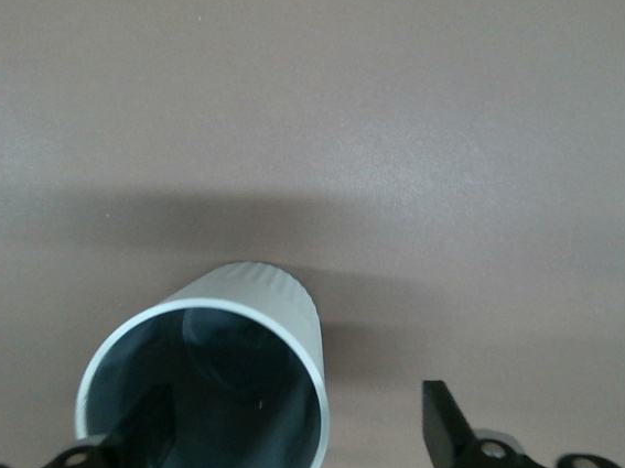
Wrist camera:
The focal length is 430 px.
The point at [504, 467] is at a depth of 3.8 inches.
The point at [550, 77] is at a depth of 8.2 inches.
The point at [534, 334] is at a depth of 8.7 inches.
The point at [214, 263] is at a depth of 8.8 inches.
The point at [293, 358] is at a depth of 8.8 inches.
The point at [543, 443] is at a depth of 9.0 inches.
